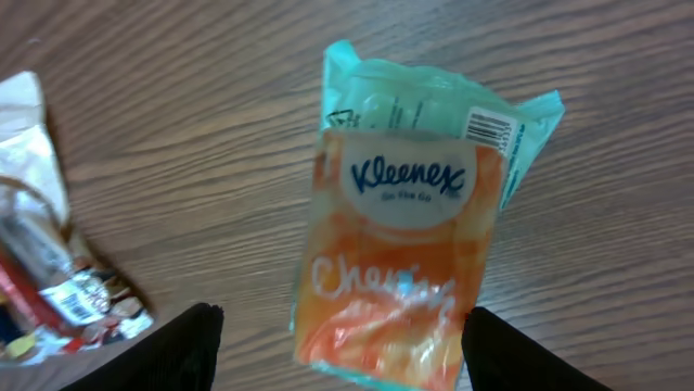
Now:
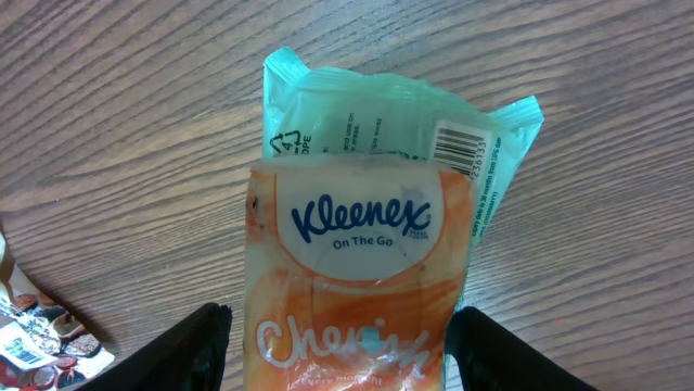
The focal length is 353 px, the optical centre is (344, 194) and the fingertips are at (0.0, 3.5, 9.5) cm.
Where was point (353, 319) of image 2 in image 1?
[392, 262]
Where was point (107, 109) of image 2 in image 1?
[168, 94]
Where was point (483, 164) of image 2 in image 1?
[508, 146]
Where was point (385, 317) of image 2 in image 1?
[419, 263]
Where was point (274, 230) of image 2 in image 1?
[337, 181]
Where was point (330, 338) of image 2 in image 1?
[371, 276]
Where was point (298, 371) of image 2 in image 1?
[342, 303]
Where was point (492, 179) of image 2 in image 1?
[515, 160]
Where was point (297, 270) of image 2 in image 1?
[351, 215]
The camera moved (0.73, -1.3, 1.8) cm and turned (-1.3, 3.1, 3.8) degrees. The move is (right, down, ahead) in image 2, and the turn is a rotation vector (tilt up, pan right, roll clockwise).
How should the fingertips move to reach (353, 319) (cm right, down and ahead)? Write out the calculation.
In image 1: (392, 262)
Lens distortion: small
Without the rotation = (392, 262) rotated by (1.3, -3.1, -3.8) degrees = (377, 251)
Shift in y = 251 - 319 = -68 px
Pixels from centre = 251 - 194 = 57 px
Depth = (focal length * move down - pixels from centre * move ahead) / shift = (353 * (-1.3) - 57 * 1.8) / (-68) = (-458.9 - 102.6) / (-68) = -561.5 / (-68) = 8.3 cm
Right of the camera = (x - centre x) * depth / focal length = (353 - 344) * 8.3 / 353 = 0.2 cm
Down from the camera = (y - centre y) * depth / focal length = (319 - 194) * 8.3 / 353 = 2.9 cm
Offset = (right, down, depth) - fingertips = (0.2, 2.9, 8.3) - (0.0, 3.5, 9.5) = (0.2, -0.6, -1.2) cm
If I closed now, would that point be between the fingertips? yes
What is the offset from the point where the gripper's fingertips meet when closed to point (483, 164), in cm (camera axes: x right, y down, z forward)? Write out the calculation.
In image 1: (508, 146)
Lens distortion: small
Without the rotation = (508, 146) rotated by (1.3, -3.1, -3.8) degrees = (482, 129)
Shift in y = 129 - 164 = -35 px
Pixels from centre = 129 - 194 = -65 px
Depth = (focal length * move down - pixels from centre * move ahead) / shift = (353 * (-1.3) - (-65) * 1.8) / (-35) = (-458.9 - (-117)) / (-35) = -341.9 / (-35) = 9.8 cm
Right of the camera = (x - centre x) * depth / focal length = (483 - 344) * 9.8 / 353 = 3.9 cm
Down from the camera = (y - centre y) * depth / focal length = (164 - 194) * 9.8 / 353 = -0.8 cm
Offset = (right, down, depth) - fingertips = (3.9, -0.8, 9.8) - (0.0, 3.5, 9.5) = (3.9, -4.3, 0.3) cm
If I closed now, would that point be between the fingertips? no
